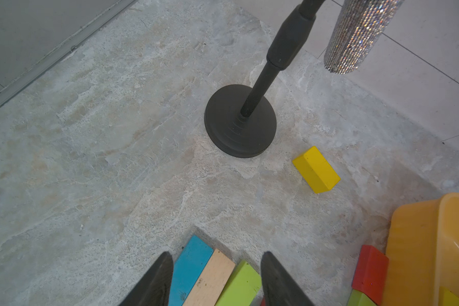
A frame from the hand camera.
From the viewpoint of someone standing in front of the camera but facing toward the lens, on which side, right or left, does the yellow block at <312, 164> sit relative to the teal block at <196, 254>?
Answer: Left
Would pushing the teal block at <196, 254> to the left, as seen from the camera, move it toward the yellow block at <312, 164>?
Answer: No
